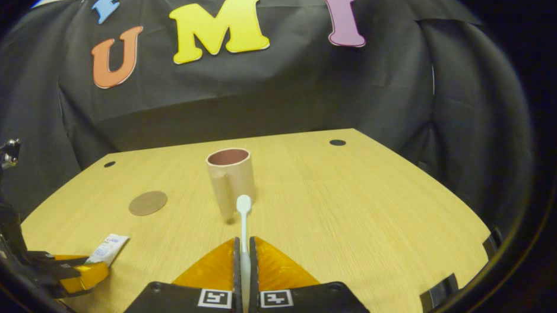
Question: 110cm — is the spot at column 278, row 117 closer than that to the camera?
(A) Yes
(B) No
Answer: (A)

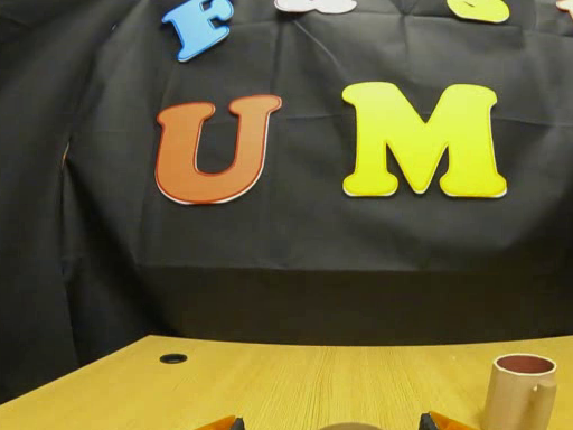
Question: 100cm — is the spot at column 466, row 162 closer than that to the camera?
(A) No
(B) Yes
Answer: (B)

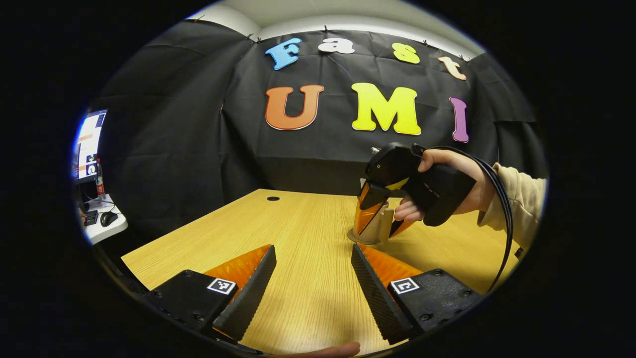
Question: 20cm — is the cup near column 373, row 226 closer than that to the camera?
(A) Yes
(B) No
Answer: (B)

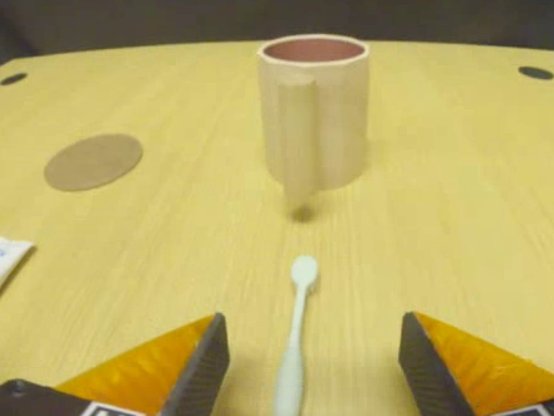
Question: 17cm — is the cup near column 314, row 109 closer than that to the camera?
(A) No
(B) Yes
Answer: (A)

